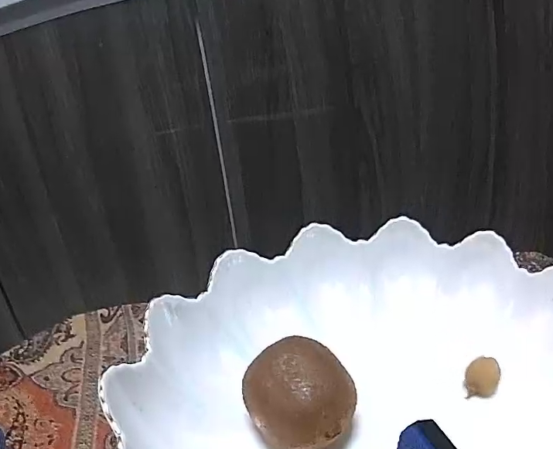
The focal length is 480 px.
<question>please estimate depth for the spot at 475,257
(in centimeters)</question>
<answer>29.9</answer>
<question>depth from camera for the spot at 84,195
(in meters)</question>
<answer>0.652</answer>
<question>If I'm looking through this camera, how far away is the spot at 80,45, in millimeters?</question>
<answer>562</answer>
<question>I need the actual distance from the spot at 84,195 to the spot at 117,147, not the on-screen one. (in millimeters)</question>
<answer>89</answer>
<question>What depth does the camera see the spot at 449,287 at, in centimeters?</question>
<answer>30.4</answer>
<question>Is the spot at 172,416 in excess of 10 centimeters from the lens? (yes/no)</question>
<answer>yes</answer>
